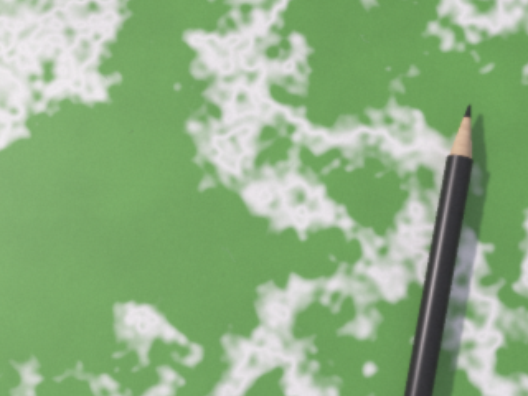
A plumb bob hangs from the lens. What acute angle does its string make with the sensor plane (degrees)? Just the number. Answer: 76
